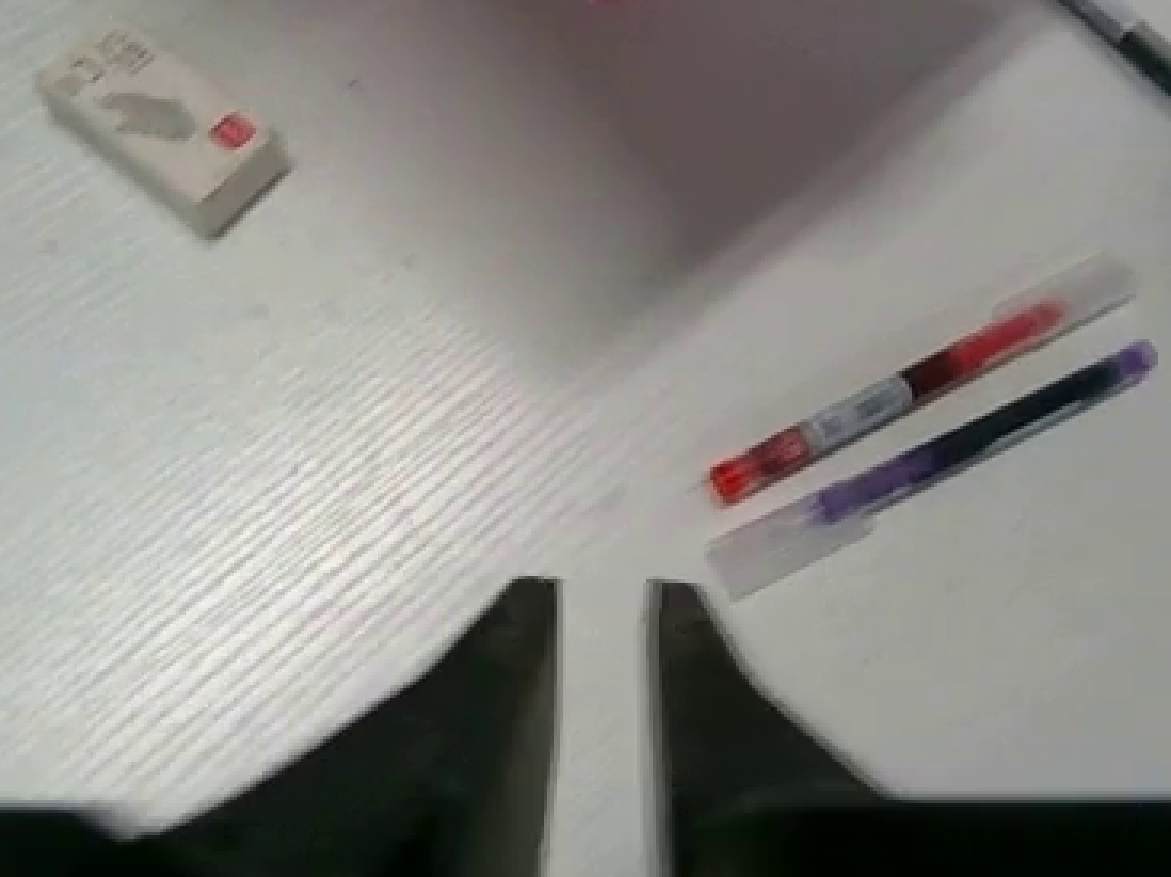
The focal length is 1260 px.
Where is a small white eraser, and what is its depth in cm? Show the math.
Position in the image: (142, 104)
Opposite edges: (74, 50), (256, 198)
Apparent size = √((256 − 74)² + (198 − 50)²) = 235 px
Actual size ≈ 5.7 cm
Depth = focal length × actual size ÷ apparent size = 1260 × 5.7 ÷ 235 = 30.6 cm
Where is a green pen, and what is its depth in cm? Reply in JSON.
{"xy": [1159, 62], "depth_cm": 38.8}
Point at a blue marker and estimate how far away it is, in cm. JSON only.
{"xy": [782, 542], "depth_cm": 32.6}
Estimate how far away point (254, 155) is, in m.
0.316
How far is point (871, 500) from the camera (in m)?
0.332
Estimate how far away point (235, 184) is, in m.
0.316
